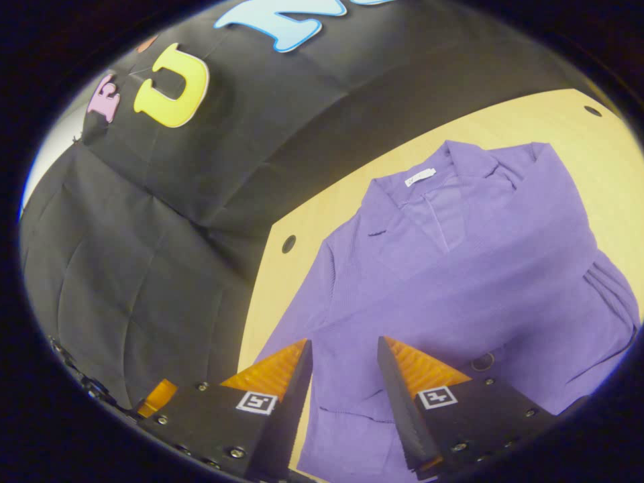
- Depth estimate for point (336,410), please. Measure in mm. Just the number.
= 187
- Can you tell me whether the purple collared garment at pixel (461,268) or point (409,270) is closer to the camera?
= purple collared garment at pixel (461,268)
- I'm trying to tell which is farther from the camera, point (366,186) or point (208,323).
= point (208,323)
